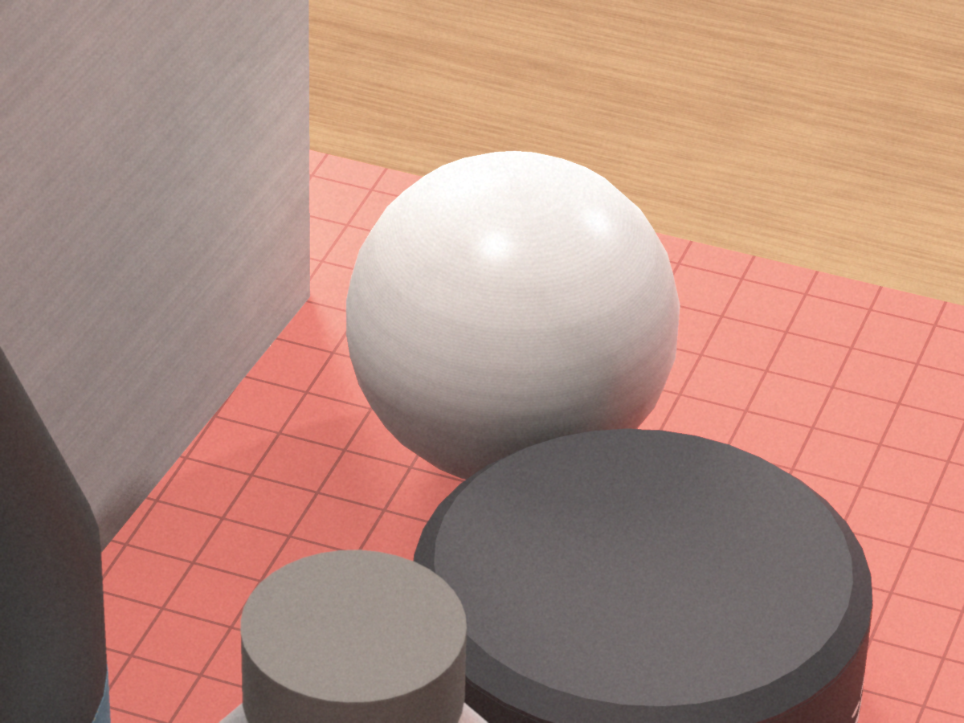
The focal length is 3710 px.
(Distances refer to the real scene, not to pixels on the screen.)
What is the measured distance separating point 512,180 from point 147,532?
10.2 cm

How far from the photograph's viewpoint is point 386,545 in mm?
736

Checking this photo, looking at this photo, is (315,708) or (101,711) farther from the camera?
(101,711)

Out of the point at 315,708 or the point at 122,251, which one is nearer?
the point at 315,708

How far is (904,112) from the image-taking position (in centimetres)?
224.6

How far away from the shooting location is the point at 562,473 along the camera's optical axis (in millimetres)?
700

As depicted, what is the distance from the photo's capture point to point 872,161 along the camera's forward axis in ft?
7.23

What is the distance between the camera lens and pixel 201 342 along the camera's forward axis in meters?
0.75

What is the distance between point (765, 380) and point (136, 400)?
0.14 meters

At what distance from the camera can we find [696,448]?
70.7 centimetres

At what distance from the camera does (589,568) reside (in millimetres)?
679

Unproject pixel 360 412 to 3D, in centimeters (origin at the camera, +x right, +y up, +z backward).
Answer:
(-2.5, -1.1, -76.9)

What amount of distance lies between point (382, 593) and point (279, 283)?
0.950 feet

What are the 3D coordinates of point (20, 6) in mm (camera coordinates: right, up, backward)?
(-79, 61, -635)

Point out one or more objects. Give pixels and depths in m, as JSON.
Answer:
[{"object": "can", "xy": [652, 586], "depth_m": 0.676}]

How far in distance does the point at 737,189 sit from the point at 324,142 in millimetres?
247

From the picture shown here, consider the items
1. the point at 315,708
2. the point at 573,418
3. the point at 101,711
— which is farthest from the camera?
the point at 573,418

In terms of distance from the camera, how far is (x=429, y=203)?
72.1cm
